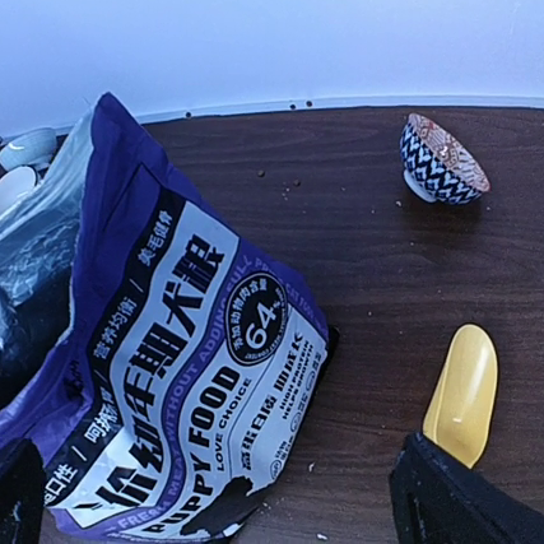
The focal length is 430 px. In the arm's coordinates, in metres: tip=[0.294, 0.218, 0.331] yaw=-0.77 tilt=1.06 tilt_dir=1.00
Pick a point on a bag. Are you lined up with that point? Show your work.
Bag: pixel (187, 356)
Where the gripper would land, going straight down: (335, 483)
Error right in the image ≈ -0.057 m
Error up in the image ≈ 0.073 m
Image right, in the arm's axes = (cos(yaw), sin(yaw)) = (cos(-0.77), sin(-0.77)) = (0.718, -0.696)
Image up, in the arm's axes = (-sin(yaw), cos(yaw)) = (0.696, 0.718)
Move = error right × image right + error up × image up = -0.057 × (0.718, -0.696) + 0.073 × (0.696, 0.718) = (0.010, 0.092) m
New position = tip + move = (0.294, 0.218) + (0.010, 0.092) = (0.304, 0.310) m
Length of the move = √(0.010² + 0.092²) = 0.093 m
Lined up (within 0.02 m)? 0.093 ≥ 0.02, so no
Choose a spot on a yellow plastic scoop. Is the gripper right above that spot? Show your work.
Yellow plastic scoop: pixel (460, 410)
Where the gripper would land, going straight down: (335, 483)
Error right in the image ≈ 0.117 m
Error up in the image ≈ 0.042 m
Image right, in the arm's axes = (cos(yaw), sin(yaw)) = (cos(-0.77), sin(-0.77)) = (0.718, -0.696)
Image up, in the arm's axes = (-sin(yaw), cos(yaw)) = (0.696, 0.718)
Move = error right × image right + error up × image up = 0.117 × (0.718, -0.696) + 0.042 × (0.696, 0.718) = (0.113, -0.051) m
New position = tip + move = (0.294, 0.218) + (0.113, -0.051) = (0.407, 0.167) m
Length of the move = √(0.113² + (-0.051)²) = 0.124 m
Lined up (within 0.02 m)? 0.124 ≥ 0.02, so no
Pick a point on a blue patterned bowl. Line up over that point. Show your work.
Blue patterned bowl: pixel (442, 173)
Where the gripper would land, going straight down: (335, 483)
Error right in the image ≈ 0.153 m
Error up in the image ≈ 0.250 m
Image right, in the arm's axes = (cos(yaw), sin(yaw)) = (cos(-0.77), sin(-0.77)) = (0.718, -0.696)
Image up, in the arm's axes = (-sin(yaw), cos(yaw)) = (0.696, 0.718)
Move = error right × image right + error up × image up = 0.153 × (0.718, -0.696) + 0.250 × (0.696, 0.718) = (0.284, 0.073) m
New position = tip + move = (0.294, 0.218) + (0.284, 0.073) = (0.578, 0.291) m
Length of the move = √(0.284² + 0.073²) = 0.293 m
Already lined up (within 0.02 m)? 0.293 ≥ 0.02, so no
